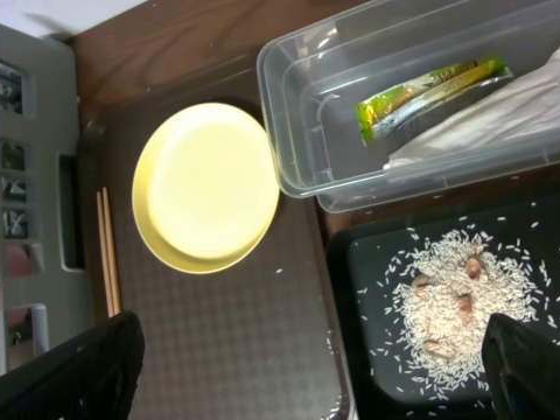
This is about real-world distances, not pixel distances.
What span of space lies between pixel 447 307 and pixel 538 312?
72 mm

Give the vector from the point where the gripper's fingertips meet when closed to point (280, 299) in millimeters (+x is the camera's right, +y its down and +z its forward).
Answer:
(-6, 56, 292)

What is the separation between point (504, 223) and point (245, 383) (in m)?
0.295

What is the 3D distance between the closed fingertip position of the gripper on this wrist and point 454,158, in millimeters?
243

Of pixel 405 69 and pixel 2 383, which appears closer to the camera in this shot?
pixel 2 383

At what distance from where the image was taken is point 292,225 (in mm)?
387

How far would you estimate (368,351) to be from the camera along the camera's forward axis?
0.348 meters

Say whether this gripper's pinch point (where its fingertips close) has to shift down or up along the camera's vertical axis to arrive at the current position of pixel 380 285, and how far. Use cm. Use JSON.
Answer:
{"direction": "down", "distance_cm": 3.6}

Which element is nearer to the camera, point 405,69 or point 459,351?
point 459,351

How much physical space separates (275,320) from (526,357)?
328mm

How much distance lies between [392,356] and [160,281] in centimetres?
26.8

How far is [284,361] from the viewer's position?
379 millimetres

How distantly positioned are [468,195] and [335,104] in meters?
0.155

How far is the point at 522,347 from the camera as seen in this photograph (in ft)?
0.246

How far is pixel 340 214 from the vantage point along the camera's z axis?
0.372m

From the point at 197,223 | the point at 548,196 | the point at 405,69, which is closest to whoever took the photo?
the point at 548,196

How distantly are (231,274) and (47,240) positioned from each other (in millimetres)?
224

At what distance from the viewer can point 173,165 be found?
1.476 feet

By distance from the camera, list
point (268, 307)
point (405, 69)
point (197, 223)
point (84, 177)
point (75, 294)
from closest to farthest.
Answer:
point (405, 69) < point (268, 307) < point (197, 223) < point (75, 294) < point (84, 177)

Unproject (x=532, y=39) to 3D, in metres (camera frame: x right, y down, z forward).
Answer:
(0.220, -0.150, 0.312)

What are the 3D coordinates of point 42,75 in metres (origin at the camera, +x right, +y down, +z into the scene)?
(-0.297, -0.170, 0.494)

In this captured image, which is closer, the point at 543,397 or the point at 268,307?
the point at 543,397

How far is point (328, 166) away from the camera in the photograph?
0.376 metres

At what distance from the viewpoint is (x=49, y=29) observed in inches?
20.76

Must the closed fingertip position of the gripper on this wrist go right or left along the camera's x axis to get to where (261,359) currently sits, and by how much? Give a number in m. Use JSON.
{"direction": "left", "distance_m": 0.025}

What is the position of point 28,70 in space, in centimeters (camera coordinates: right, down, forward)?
(-30.4, -16.9, 47.8)

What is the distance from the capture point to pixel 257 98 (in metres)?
0.417
